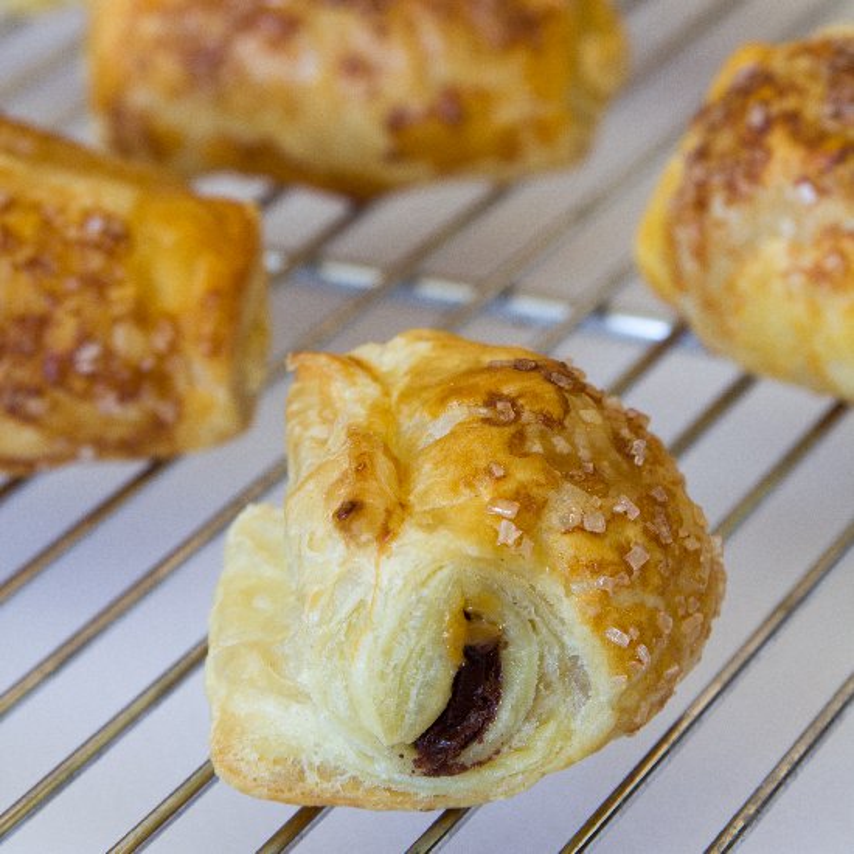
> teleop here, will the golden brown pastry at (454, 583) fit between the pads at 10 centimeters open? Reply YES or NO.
YES
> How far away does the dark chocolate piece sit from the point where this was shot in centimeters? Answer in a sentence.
The depth of the dark chocolate piece is 28.4 centimeters.
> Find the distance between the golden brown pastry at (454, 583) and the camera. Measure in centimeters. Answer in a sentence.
Measured from the camera, the golden brown pastry at (454, 583) is 27.9 centimeters away.
